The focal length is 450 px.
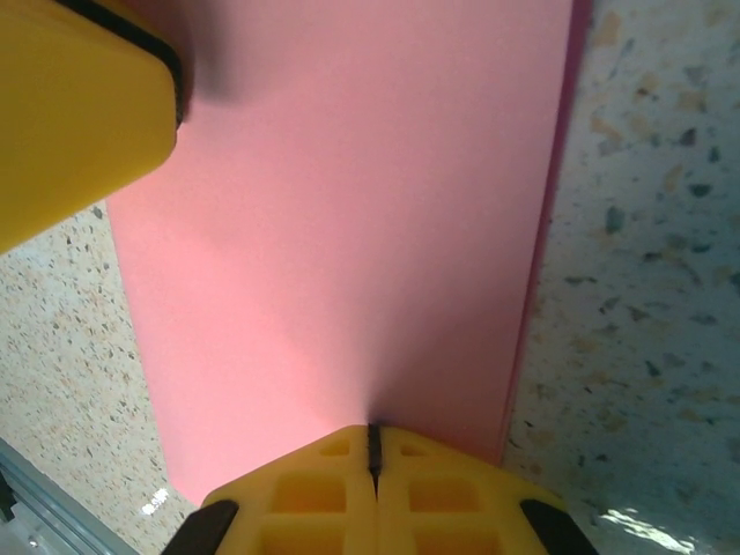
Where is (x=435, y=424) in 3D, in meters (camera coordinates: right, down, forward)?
(0.012, 0.026, 0.083)

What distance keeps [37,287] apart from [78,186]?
0.402 ft

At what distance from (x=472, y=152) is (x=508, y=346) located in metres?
0.030

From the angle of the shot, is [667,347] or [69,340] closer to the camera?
[667,347]

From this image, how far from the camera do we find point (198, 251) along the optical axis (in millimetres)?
99

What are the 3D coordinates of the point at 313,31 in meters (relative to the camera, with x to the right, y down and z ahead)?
(-0.008, -0.036, 0.065)

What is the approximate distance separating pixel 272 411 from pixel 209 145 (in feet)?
0.204

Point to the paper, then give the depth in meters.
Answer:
[347,231], 0.076 meters

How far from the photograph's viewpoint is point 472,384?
0.247 ft

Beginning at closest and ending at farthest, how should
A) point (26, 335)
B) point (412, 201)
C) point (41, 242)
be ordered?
point (412, 201) → point (41, 242) → point (26, 335)

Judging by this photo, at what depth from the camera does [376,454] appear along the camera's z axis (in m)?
0.076

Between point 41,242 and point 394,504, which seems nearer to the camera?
point 394,504

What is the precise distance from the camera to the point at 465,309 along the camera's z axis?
70mm

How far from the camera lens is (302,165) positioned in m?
0.075

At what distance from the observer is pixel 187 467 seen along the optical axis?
149mm

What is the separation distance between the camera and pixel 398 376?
0.273ft

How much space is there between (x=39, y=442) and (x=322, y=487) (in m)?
0.243

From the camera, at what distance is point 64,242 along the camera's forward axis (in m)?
0.132
